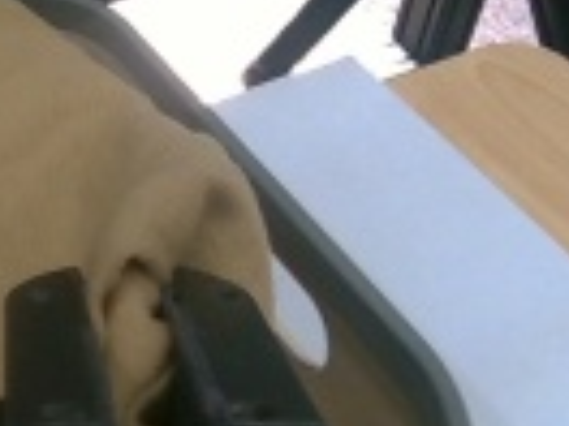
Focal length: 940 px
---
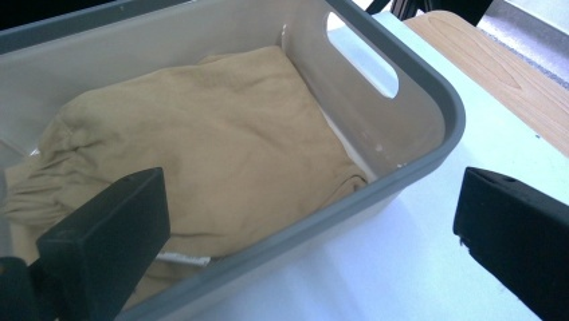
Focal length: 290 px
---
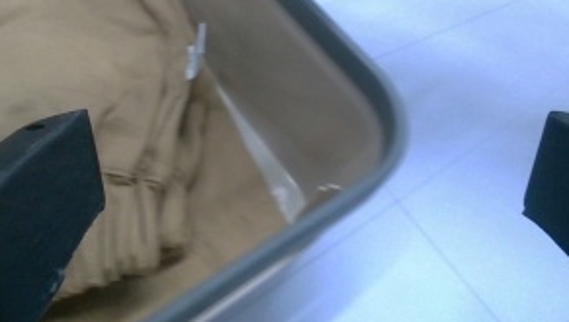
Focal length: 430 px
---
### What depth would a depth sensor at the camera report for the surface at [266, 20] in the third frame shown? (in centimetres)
19.3 centimetres

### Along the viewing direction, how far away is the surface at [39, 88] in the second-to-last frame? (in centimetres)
20.2 centimetres

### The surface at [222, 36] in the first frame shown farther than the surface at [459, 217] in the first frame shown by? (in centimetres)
98.4 centimetres

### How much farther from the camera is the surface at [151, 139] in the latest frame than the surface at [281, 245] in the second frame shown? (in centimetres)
6.2 centimetres

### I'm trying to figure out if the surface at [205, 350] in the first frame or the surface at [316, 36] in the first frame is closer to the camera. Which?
The surface at [205, 350] in the first frame

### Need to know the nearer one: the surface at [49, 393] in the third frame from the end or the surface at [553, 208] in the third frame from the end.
The surface at [49, 393] in the third frame from the end

